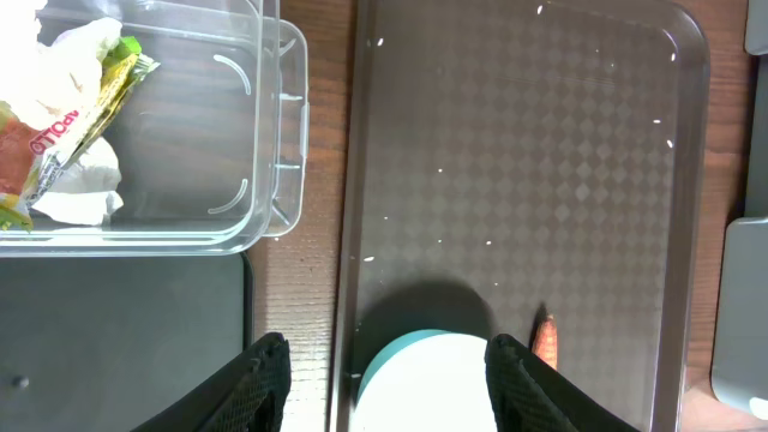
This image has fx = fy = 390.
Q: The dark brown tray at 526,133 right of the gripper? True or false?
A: True
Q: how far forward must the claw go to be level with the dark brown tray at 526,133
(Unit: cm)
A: 23.2
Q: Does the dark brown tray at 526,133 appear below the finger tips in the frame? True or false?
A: False
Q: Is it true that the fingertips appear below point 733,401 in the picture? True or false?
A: False
